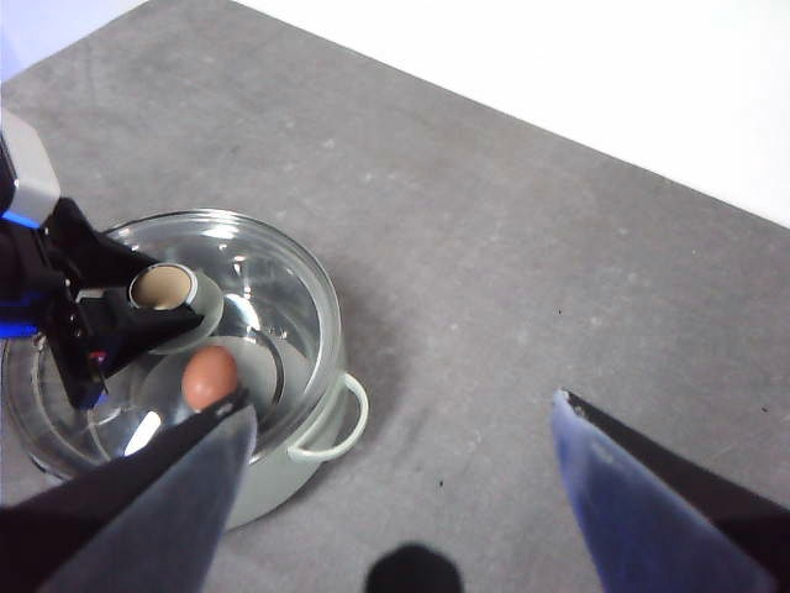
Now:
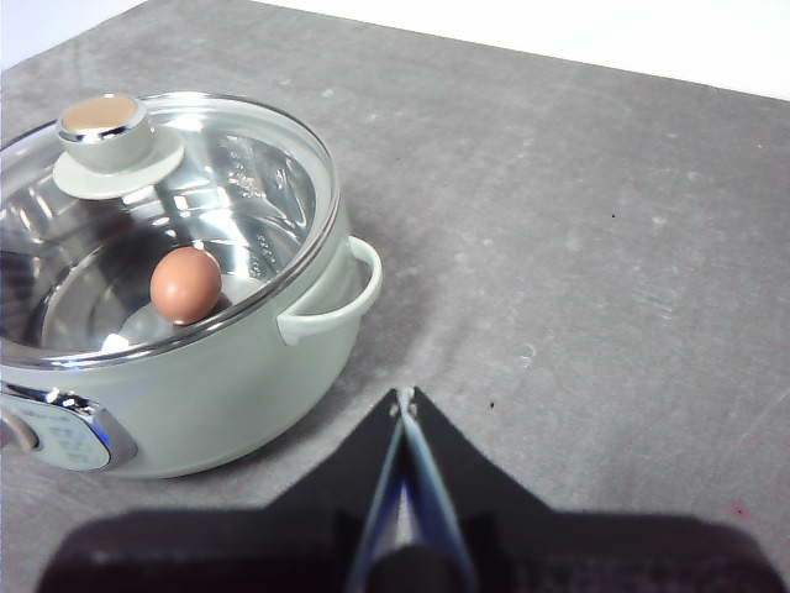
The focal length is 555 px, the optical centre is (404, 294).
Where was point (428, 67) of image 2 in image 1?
[423, 123]
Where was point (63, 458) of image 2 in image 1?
hidden
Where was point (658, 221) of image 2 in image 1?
[595, 322]
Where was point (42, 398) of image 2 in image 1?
hidden
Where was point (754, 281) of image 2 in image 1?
[659, 389]
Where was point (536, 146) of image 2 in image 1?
[507, 229]
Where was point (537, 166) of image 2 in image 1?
[505, 251]
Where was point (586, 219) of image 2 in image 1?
[538, 313]
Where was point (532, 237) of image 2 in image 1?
[491, 327]
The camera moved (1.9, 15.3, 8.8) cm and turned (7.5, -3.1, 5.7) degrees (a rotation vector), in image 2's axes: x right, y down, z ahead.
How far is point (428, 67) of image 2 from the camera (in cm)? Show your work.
Match in image 1: (423, 123)
Lens distortion: small
Corrected for the turn = (423, 123) rotated by (-7.5, 3.1, -5.7) degrees = (439, 197)
Parallax in y = 197 - 67 = 130 px
Pixels from centre = 197 - 294 = -97 px
Depth = (focal length * move down - pixels from centre * move ahead) / parallax = (555 * 15.3 - (-97) * 8.8) / 130 = (8491.5 - (-853.6)) / 130 = 9345.1 / 130 = 71.9 cm
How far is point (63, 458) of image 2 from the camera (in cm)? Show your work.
Match in image 1: hidden, so can't triangulate
Depth: about 30.4 cm
